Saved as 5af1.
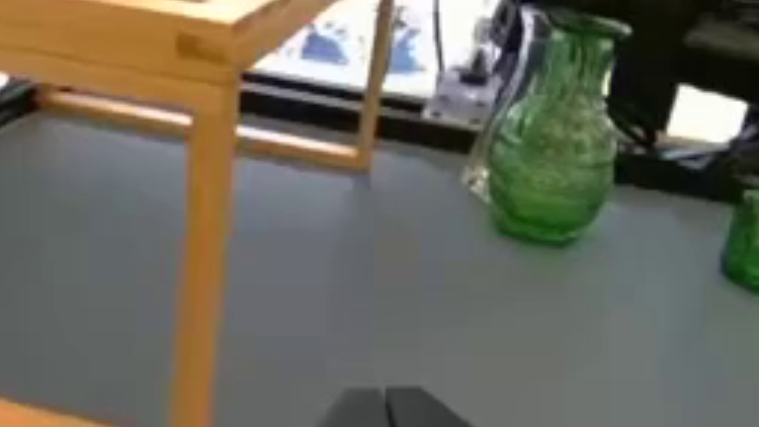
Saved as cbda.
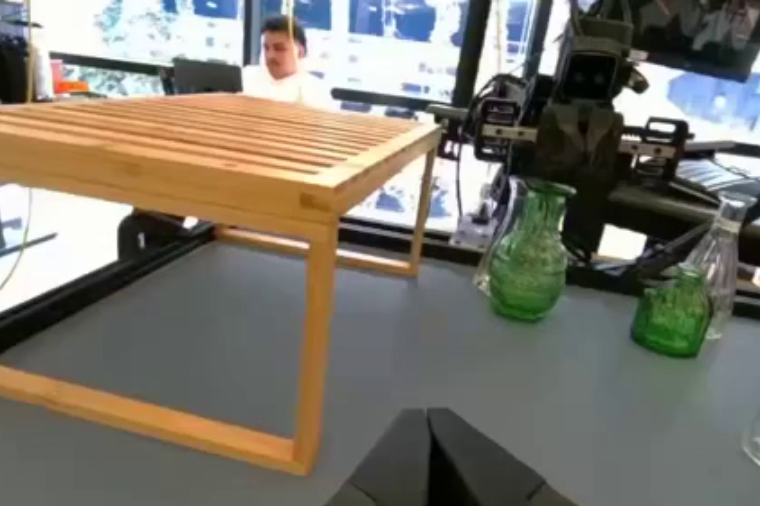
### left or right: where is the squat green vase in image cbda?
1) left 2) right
2) right

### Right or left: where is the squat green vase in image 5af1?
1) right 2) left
1) right

